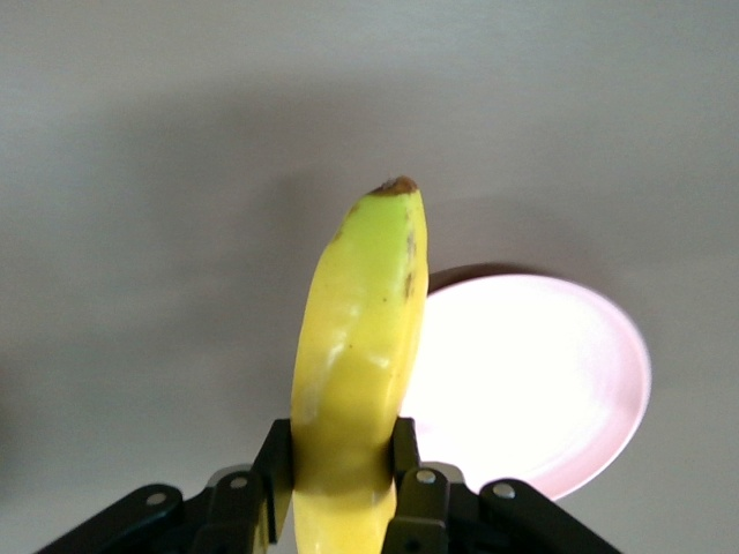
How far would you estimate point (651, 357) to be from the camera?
30.7 cm

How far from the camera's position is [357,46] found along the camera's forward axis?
0.722 feet

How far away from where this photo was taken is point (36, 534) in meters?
0.365

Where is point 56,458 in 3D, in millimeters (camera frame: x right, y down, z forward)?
(-236, 135, 331)

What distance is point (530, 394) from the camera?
1.011 feet

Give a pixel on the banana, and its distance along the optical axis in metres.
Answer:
(352, 371), 0.124 metres

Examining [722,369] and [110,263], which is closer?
[110,263]

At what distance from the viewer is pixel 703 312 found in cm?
29.3

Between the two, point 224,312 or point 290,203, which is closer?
point 290,203

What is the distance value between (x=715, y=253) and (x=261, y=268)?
0.280 m

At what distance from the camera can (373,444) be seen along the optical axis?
0.427ft

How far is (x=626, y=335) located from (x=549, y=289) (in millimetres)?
62

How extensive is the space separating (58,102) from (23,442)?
25.0 centimetres

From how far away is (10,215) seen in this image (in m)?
0.251

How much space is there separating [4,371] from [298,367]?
278 mm

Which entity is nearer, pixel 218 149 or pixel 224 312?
pixel 218 149

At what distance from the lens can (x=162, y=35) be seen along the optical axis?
215 mm

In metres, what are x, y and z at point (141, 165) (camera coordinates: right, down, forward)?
(-0.126, -0.062, 0.241)
